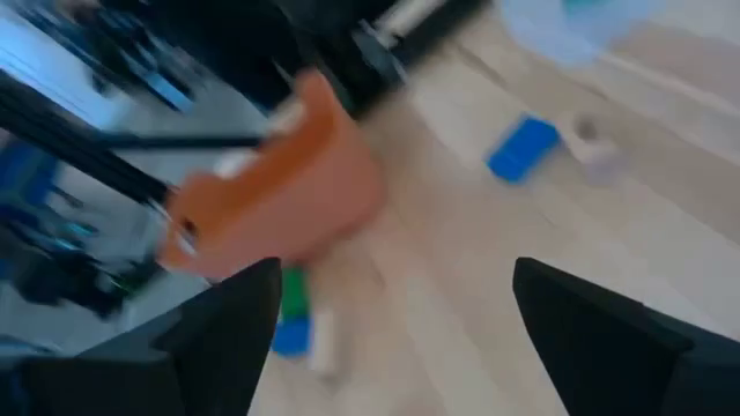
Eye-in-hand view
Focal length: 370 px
As viewed by the camera, the gripper fingers sit, relative to the blue block at x=533, y=139, on the left.
If the robot picked up the green block at x=294, y=306, it would carry it to the blue block at x=533, y=139 by moving it to the right in the frame.
Considering only the image's vertical axis, the way the green block at x=294, y=306 lies from the blue block at x=533, y=139 is down.
